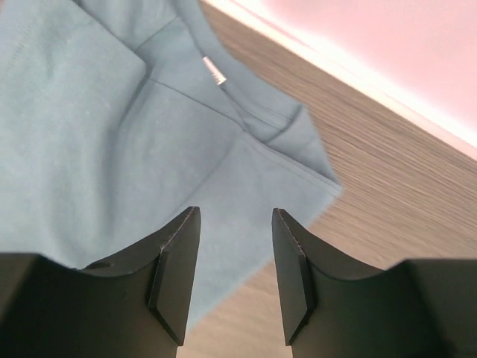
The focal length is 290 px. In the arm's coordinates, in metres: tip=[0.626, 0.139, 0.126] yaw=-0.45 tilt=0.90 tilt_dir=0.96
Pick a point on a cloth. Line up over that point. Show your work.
Cloth: at (123, 134)
Spot straight below the gripper: (214, 202)
Offset right in the picture ~ -0.072 m
Offset up in the picture ~ 0.052 m
Picture right, in the arm's axes = (cos(yaw), sin(yaw)) = (cos(-0.45), sin(-0.45)) = (0.900, -0.435)
Picture up, in the arm's axes = (-sin(yaw), cos(yaw)) = (0.435, 0.900)
Move = offset right * picture right + offset up * picture up = -0.072 * (0.900, -0.435) + 0.052 * (0.435, 0.900) = (-0.042, 0.078) m
Goal = tip + move = (0.626, 0.139) + (-0.042, 0.078) = (0.584, 0.217) m
Distance to move = sqrt((-0.042)**2 + 0.078**2) = 0.089 m
Lined up before moving (within 0.02 m)? 0.089 >= 0.02, so no
